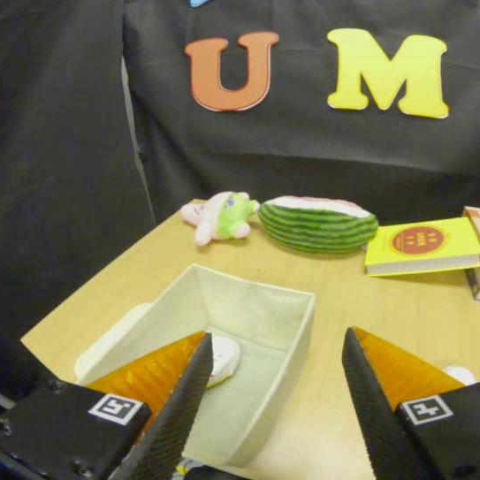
Query: A guess about which side of the yellow book the watermelon-slice plush is on turned out incorrect. Which side was guessed, right or left?
Result: Right
Query: Which edge of the image, left or right, should be trimmed inward to remove the yellow book while keeping the watermelon-slice plush?
Result: Right
